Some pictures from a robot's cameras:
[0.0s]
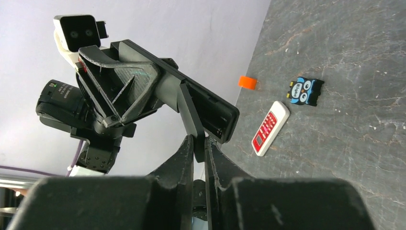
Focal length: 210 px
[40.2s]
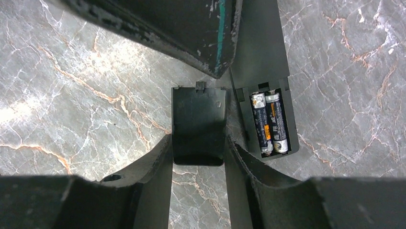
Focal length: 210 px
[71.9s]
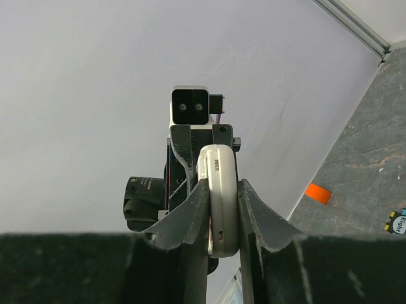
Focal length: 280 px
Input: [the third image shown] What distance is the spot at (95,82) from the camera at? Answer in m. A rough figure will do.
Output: 0.68m
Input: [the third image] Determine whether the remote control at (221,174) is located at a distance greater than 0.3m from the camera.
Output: Nope
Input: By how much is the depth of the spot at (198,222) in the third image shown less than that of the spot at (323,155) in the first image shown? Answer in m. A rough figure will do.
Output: 0.25m
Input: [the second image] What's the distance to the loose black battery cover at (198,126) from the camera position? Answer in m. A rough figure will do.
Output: 0.14m
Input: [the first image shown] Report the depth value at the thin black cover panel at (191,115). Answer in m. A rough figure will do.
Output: 0.15m
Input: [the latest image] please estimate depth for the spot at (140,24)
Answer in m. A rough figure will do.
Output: 0.67m
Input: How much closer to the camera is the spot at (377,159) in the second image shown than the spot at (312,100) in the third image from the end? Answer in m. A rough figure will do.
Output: 0.21m
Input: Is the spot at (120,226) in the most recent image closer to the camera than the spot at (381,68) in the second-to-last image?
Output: Nope
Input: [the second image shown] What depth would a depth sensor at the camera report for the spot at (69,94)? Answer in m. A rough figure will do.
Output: 0.15m
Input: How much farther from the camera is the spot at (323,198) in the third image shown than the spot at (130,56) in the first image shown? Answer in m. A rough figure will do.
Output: 0.41m
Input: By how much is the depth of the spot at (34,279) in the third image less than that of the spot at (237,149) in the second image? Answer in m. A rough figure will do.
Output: 0.08m
